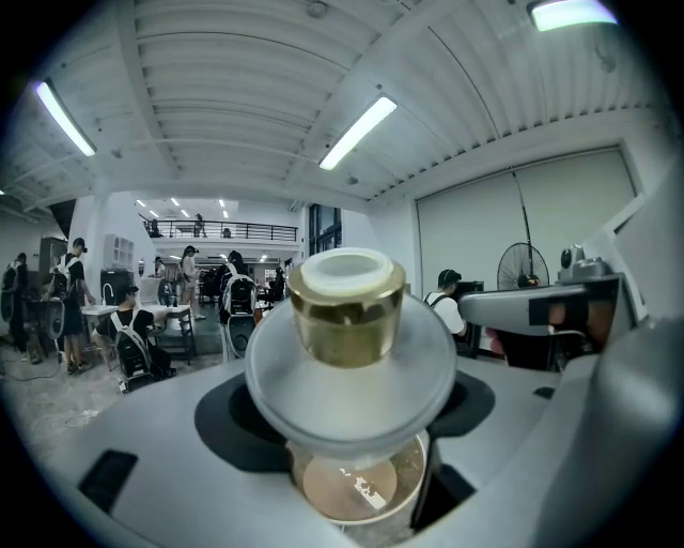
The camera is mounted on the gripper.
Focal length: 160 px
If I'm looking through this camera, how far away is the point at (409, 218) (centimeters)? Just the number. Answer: 276.9
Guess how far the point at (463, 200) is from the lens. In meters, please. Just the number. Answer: 2.134
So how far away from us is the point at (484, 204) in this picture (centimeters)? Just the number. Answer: 186.5
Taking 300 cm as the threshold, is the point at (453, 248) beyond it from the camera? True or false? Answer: False
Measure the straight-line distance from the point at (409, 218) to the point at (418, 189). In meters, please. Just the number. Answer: 0.538
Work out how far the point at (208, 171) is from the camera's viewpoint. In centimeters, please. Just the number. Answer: 183.5
